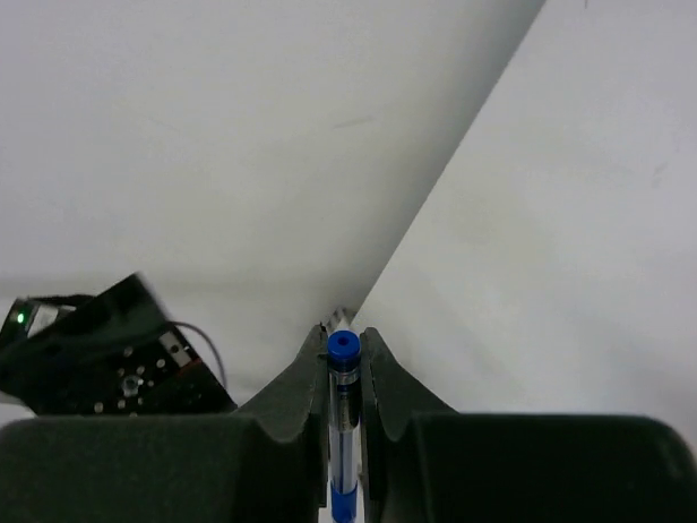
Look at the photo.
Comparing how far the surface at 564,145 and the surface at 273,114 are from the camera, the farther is the surface at 273,114.
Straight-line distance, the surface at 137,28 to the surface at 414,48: 17.2 inches.
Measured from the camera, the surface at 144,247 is 31.1 inches away.
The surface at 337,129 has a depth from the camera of 31.4 inches.
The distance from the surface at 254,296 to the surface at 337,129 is 14.5 inches.
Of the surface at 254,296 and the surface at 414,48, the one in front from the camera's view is the surface at 414,48.
